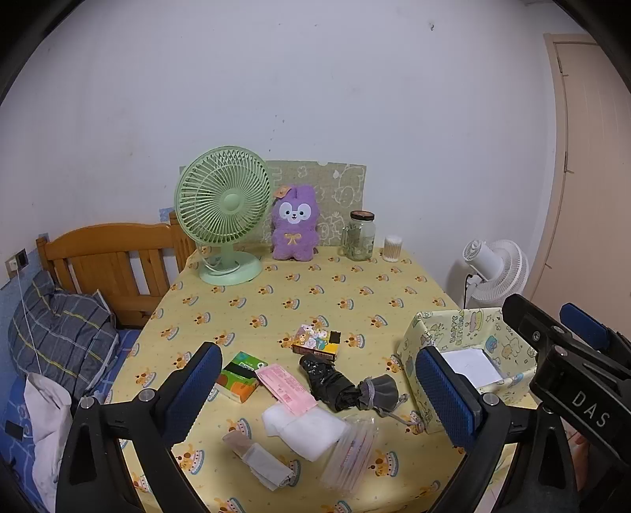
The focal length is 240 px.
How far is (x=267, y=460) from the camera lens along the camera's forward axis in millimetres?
209

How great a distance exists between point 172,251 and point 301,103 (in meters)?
0.64

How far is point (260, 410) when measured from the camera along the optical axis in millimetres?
288

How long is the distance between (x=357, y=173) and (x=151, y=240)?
0.72 metres

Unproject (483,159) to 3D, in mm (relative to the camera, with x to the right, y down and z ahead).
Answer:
(653, -459, 714)

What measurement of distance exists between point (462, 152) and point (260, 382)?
946mm

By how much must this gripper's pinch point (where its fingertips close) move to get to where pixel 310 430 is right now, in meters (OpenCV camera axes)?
(-0.008, 0.148, 0.115)

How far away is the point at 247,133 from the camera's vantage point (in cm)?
61.4

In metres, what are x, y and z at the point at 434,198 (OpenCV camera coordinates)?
(0.420, -0.280, 0.780)

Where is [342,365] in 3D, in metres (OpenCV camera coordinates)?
(0.039, 0.143, 0.370)

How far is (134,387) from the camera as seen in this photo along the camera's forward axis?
272mm

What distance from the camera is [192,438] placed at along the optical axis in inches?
9.02

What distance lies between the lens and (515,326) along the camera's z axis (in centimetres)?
10.3

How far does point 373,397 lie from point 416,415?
79 millimetres

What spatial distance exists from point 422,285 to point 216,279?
21.01 inches

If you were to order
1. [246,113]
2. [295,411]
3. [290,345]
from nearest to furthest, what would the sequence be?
[295,411], [290,345], [246,113]

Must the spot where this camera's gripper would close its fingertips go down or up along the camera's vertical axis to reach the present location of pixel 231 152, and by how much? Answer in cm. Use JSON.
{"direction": "up", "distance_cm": 27.5}

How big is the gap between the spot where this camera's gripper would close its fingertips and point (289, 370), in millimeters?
257

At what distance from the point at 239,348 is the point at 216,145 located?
595 millimetres

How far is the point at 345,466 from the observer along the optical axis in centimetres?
20.3

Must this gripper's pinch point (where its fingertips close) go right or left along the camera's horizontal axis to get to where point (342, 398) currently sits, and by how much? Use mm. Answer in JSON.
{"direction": "right", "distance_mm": 31}

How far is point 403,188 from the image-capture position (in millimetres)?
752

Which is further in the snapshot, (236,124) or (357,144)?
(357,144)

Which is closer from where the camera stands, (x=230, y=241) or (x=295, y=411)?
(x=295, y=411)

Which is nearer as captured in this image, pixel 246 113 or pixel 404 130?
pixel 246 113

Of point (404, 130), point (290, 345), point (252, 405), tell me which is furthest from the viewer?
point (404, 130)

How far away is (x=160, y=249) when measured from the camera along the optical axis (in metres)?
0.72
